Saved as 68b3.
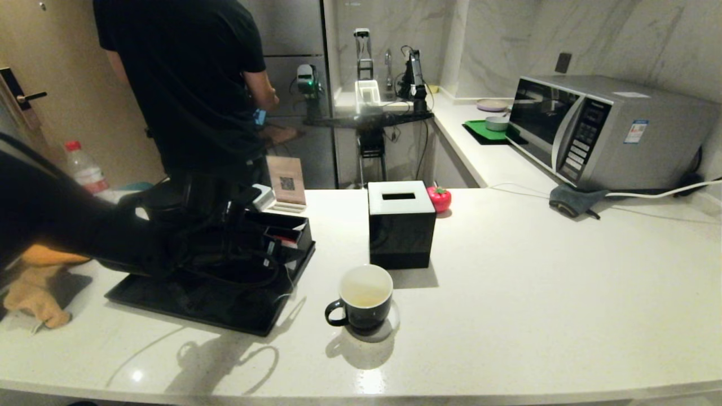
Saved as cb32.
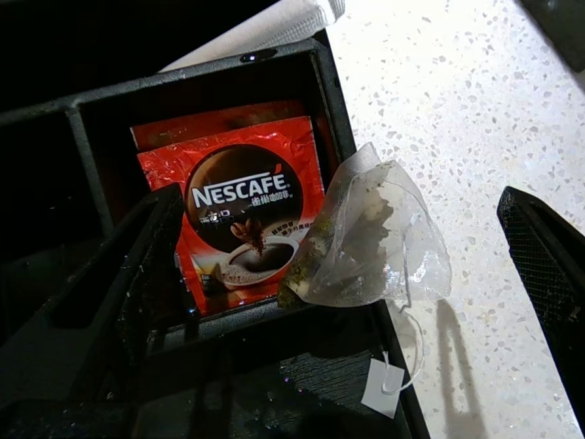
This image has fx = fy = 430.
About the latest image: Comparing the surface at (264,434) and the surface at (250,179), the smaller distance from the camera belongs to the surface at (250,179).
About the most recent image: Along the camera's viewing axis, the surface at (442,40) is 23.2 cm out.
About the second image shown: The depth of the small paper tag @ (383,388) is 18.6 cm.
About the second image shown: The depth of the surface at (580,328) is 8.0 cm.
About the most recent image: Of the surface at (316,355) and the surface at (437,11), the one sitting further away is the surface at (437,11).
